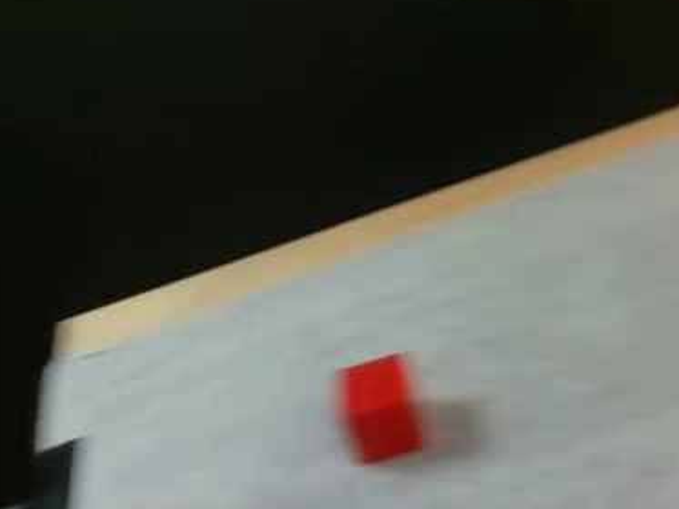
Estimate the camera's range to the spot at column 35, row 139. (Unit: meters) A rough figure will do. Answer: I'd estimate 1.08 meters.
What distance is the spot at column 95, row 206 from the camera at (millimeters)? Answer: Maybe 1114 millimeters.
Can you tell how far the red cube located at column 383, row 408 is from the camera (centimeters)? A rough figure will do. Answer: 58 centimeters, roughly.
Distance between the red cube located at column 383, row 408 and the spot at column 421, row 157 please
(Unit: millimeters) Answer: It's about 578 millimeters.
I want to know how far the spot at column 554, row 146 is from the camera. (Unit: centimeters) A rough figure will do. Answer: The depth is 113 centimeters.
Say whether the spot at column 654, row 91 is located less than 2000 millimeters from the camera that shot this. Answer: yes
